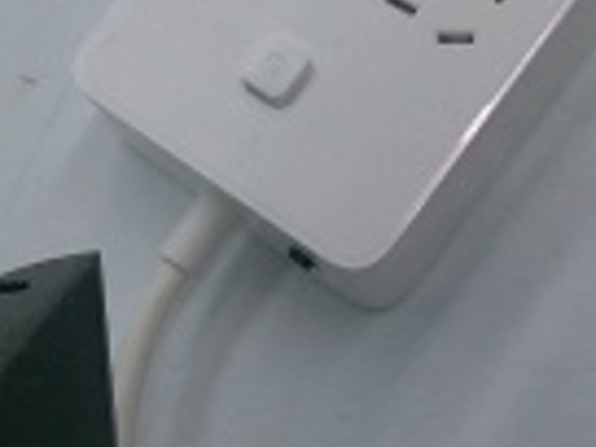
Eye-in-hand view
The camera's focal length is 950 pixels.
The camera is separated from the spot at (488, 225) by two hundred seven millimetres.
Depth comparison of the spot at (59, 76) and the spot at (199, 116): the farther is the spot at (59, 76).
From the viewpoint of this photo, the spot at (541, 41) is one hundred ninety-one millimetres away.
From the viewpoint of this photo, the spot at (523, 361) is one hundred ninety-four millimetres away.
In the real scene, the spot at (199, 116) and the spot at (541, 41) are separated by seventy-one millimetres, point to point.
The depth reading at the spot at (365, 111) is one hundred ninety-three millimetres.
